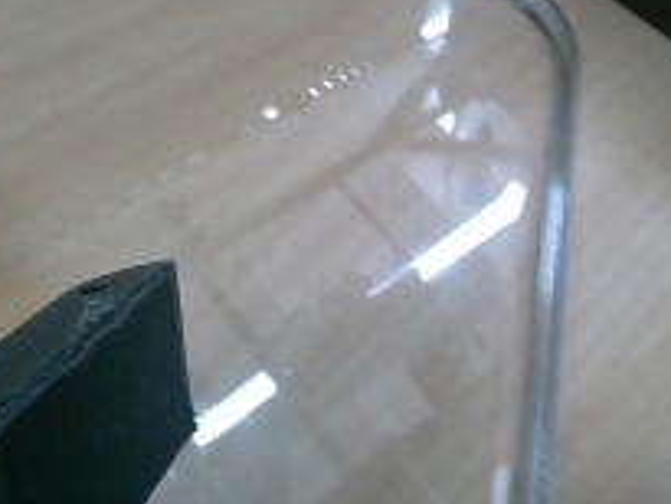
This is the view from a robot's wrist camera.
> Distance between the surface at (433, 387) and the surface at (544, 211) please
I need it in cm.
The direct distance between the surface at (433, 387) and the surface at (544, 211) works out to 4.8 cm.
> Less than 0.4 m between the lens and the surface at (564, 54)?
yep
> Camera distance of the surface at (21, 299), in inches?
The depth of the surface at (21, 299) is 6.2 in.
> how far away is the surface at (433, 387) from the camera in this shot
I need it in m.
The distance between the lens and the surface at (433, 387) is 0.135 m.
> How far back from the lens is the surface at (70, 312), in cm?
Relative to the camera, the surface at (70, 312) sits at a depth of 7.8 cm.
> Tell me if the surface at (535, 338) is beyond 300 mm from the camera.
nope
